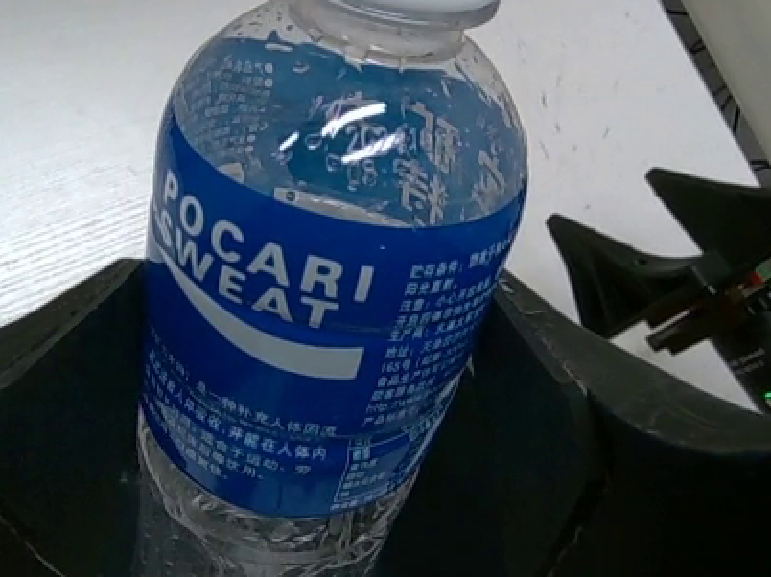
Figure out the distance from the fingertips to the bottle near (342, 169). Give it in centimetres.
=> Something like 5.4cm.
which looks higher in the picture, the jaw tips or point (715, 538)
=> The jaw tips are higher in the picture.
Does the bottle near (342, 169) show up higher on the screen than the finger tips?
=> Yes.
